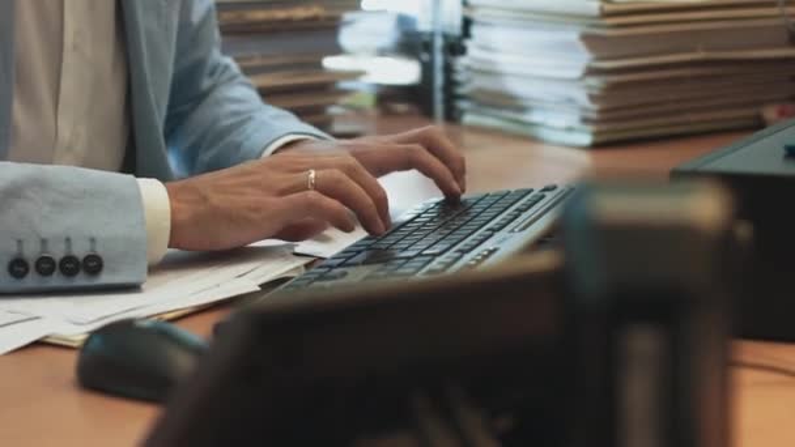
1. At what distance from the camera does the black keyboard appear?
1.7 metres
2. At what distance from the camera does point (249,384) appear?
1.0 metres
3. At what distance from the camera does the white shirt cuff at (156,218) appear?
1.7 metres
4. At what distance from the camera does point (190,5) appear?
2.3 metres
